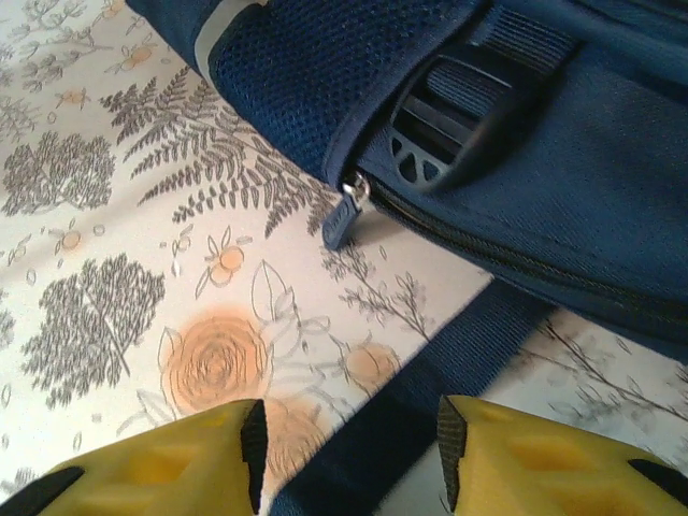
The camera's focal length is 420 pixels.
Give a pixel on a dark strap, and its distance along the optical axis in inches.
(430,398), 5.3 inches
